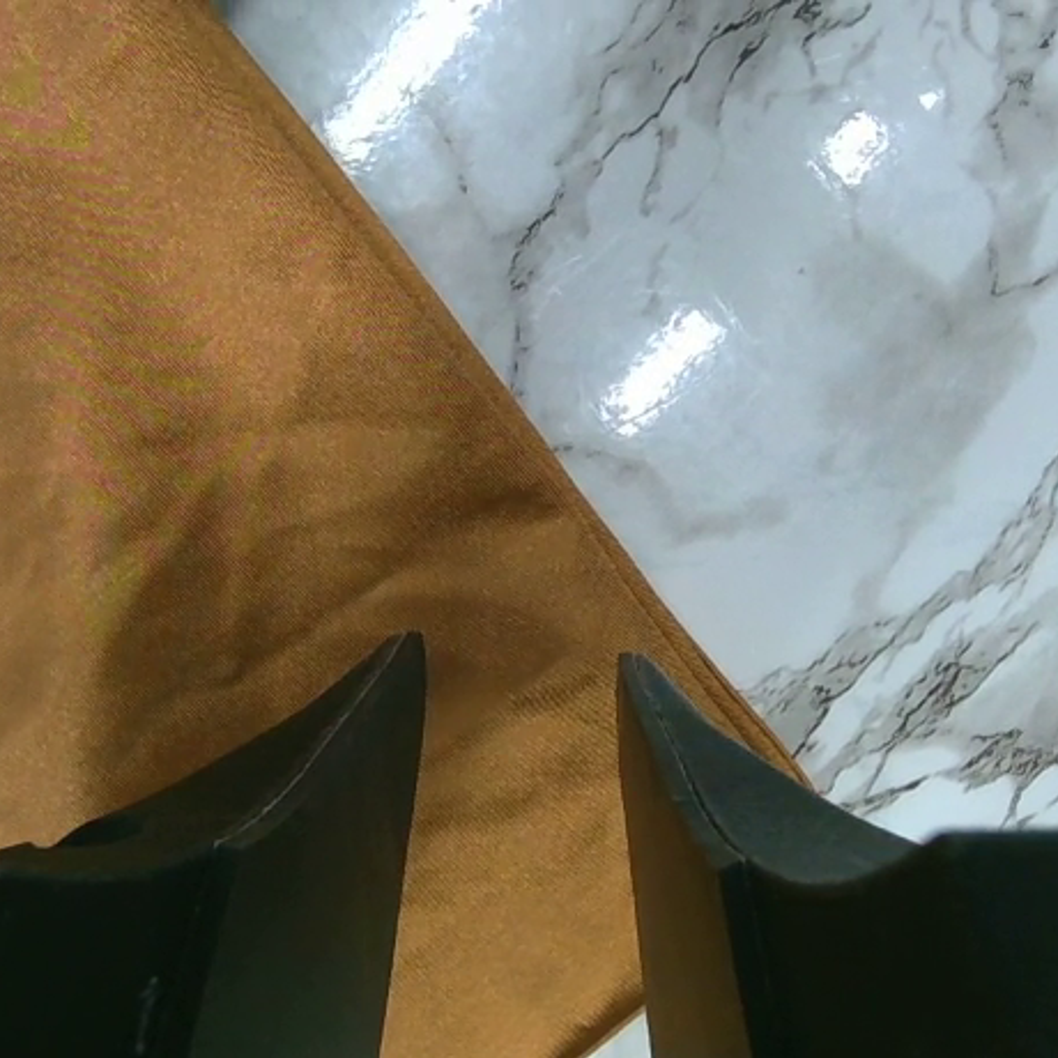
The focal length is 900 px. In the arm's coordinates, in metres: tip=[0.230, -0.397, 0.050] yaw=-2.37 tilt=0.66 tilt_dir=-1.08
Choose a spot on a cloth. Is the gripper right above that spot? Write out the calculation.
Cloth: pixel (159, 442)
Where the gripper would land: (487, 622)
Gap right in the picture ≈ -0.056 m
Gap up in the picture ≈ 0.037 m
Picture right, in the arm's axes = (cos(yaw), sin(yaw)) = (cos(-2.37), sin(-2.37)) = (-0.717, -0.697)
Picture up, in the arm's axes = (-sin(yaw), cos(yaw)) = (0.697, -0.717)
Move = gap right × picture right + gap up × picture up = -0.056 × (-0.717, -0.697) + 0.037 × (0.697, -0.717) = (0.066, 0.013) m
Goal = tip + move = (0.230, -0.397) + (0.066, 0.013) = (0.296, -0.384) m
Length of the move = √(0.066² + 0.013²) = 0.067 m
Lined up (within 0.02 m)? 0.067 ≥ 0.02, so no
